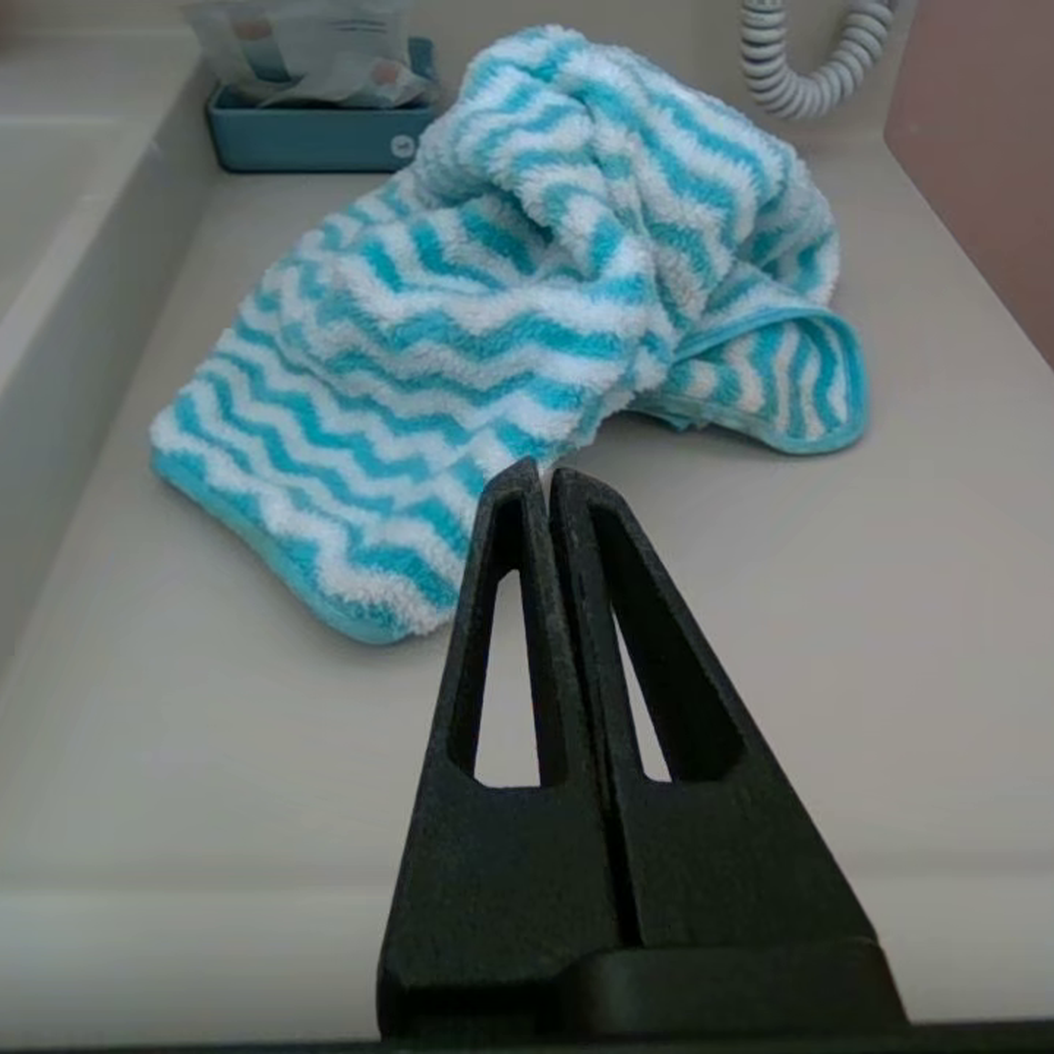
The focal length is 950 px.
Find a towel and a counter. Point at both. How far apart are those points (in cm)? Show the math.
Towel: pixel (498, 324), depth ≈ 27.2 cm
Counter: pixel (937, 659), depth ≈ 27.8 cm
Difference across the image ≈ 16.2 cm
Depth difference = 27.8 − 27.2 = 0.6 cm
Straight-line distance = √(difference across the image² + depth difference²) = √(16.2² + 0.6²) = 16.2 cm
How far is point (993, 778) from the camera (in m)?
0.25
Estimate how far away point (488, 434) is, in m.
0.26
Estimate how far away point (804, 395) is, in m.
0.34
